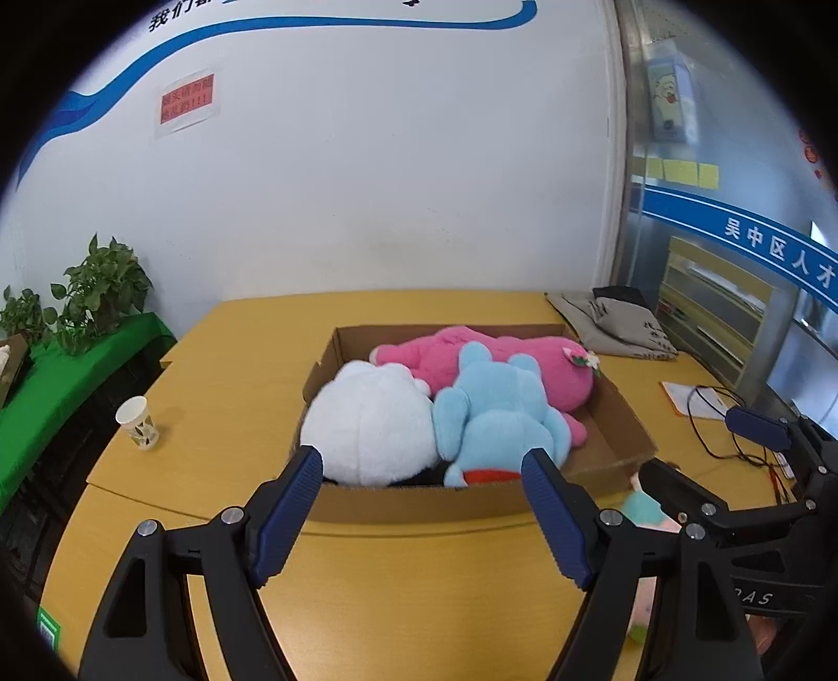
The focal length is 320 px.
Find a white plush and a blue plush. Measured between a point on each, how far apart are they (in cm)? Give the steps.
White plush: pixel (367, 421), depth: about 31.1 cm
Blue plush: pixel (496, 415), depth: about 34.1 cm
Gap across the image: about 13.4 cm
Depth gap = 34.1 - 31.1 = 3.0 cm
Straight-line distance = sqrt(gap across the image^2 + depth gap^2) = sqrt(13.4^2 + 3.0^2) = 13.7 cm
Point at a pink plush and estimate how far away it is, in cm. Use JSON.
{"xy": [429, 358], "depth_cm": 47.5}
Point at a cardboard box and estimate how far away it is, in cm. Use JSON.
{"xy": [618, 445], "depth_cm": 40.3}
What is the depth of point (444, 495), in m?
0.30
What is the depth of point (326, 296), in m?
0.94
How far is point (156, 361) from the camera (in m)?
0.93
